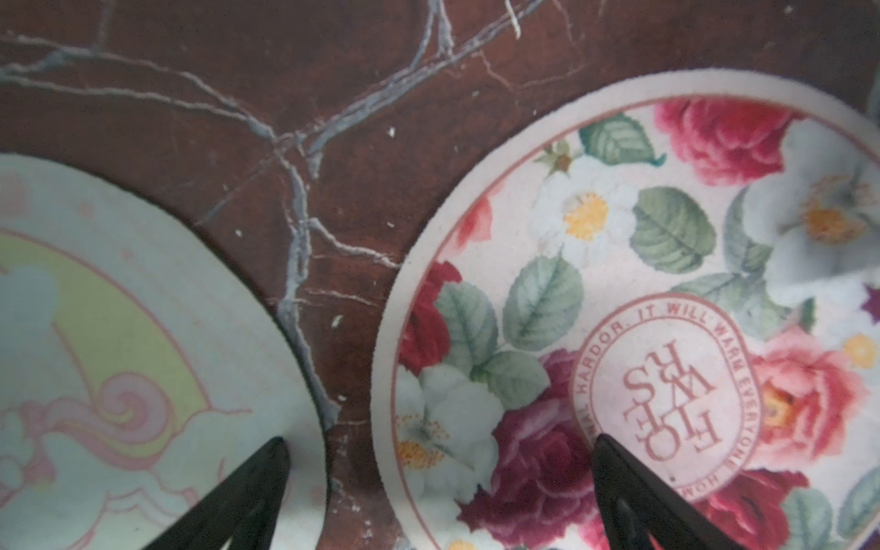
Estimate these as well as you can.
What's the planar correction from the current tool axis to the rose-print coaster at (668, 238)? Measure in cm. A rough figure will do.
7 centimetres to the right, 6 centimetres up.
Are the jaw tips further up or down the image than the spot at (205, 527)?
Up.
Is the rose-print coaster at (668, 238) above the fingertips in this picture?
Yes.
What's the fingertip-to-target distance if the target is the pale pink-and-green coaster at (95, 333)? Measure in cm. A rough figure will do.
11 centimetres.
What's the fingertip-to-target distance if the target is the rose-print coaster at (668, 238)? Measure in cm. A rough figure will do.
9 centimetres.
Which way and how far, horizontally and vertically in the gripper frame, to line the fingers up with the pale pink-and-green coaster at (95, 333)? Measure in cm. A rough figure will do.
10 centimetres to the left, 3 centimetres up.
